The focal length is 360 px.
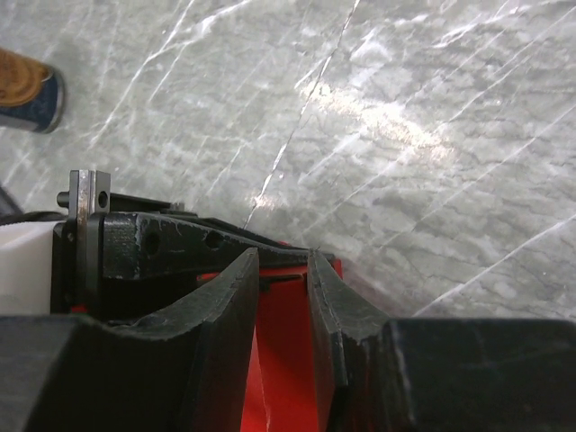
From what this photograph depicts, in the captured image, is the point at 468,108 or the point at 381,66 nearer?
the point at 468,108

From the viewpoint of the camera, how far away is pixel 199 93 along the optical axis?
0.898 feet

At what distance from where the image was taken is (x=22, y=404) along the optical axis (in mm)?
29

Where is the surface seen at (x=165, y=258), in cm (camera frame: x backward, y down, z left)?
(-12.6, 1.6, 4.6)

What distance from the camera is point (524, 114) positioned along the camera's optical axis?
0.569 feet

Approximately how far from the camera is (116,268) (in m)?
0.11

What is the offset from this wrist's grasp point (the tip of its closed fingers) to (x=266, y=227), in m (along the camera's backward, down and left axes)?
(-0.094, -0.009, 0.014)

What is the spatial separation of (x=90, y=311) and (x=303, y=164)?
0.498 feet

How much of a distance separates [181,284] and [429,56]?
0.18m

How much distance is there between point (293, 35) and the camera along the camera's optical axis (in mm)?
235

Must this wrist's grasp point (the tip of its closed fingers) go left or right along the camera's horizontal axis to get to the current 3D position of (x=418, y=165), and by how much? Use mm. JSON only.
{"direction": "right", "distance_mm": 74}

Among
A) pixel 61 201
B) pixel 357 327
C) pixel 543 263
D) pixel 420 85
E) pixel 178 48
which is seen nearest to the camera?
pixel 357 327

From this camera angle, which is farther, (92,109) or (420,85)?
(92,109)

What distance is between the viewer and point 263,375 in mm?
144

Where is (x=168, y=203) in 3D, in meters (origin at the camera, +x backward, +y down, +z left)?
(-0.190, -0.005, 0.068)

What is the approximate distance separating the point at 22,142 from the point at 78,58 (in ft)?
0.43

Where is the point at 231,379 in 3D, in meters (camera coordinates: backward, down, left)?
(-0.089, 0.042, 0.016)

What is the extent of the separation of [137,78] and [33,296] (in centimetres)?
25.4

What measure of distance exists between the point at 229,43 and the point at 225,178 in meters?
0.10

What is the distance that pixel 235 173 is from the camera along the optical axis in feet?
0.84

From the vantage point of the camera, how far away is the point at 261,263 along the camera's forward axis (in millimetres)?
164

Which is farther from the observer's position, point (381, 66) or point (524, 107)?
point (381, 66)

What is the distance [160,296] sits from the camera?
0.14 meters

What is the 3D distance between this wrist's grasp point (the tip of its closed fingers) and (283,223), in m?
0.09

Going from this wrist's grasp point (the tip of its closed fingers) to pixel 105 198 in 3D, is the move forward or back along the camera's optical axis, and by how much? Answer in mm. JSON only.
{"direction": "back", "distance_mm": 21}

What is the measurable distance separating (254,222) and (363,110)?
10.4 cm

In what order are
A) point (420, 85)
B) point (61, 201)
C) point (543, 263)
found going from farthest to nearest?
point (420, 85) > point (543, 263) > point (61, 201)
